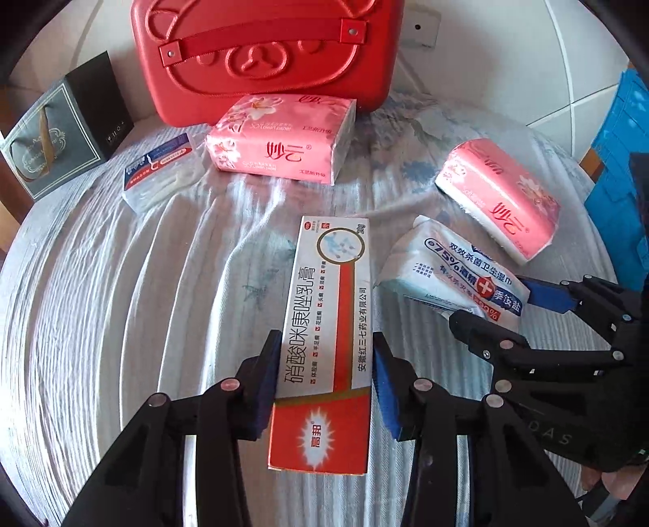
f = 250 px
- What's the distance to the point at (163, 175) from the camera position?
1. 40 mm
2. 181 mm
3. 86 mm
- 2.
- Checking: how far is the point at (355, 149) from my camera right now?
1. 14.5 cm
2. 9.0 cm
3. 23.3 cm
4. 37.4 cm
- 3.
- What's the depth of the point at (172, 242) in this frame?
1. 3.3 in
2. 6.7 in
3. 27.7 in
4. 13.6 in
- 2.
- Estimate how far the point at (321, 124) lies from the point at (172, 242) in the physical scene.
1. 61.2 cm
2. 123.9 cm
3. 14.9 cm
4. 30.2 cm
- 3.
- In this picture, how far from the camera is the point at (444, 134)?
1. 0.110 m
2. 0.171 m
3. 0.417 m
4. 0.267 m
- 4.
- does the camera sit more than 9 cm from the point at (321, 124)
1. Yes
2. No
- 1.
